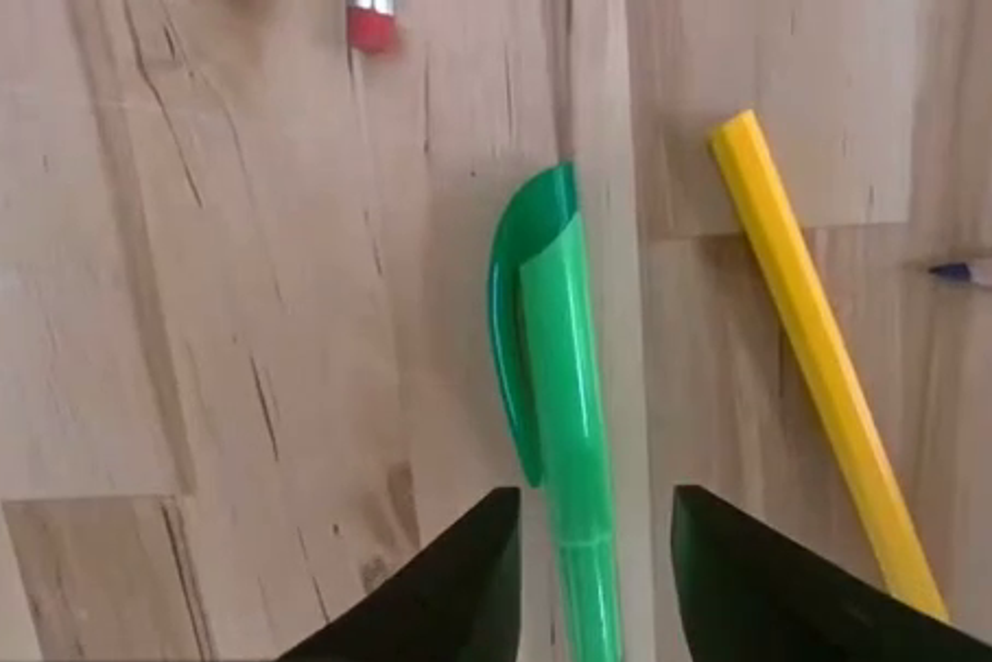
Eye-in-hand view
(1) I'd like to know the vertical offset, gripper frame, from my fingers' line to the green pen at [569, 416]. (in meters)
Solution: 0.010 metres up
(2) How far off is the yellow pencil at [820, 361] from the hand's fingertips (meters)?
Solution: 0.044 metres
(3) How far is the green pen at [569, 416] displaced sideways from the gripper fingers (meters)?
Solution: 0.005 metres left
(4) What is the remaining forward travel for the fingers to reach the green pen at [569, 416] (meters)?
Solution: 0.015 metres
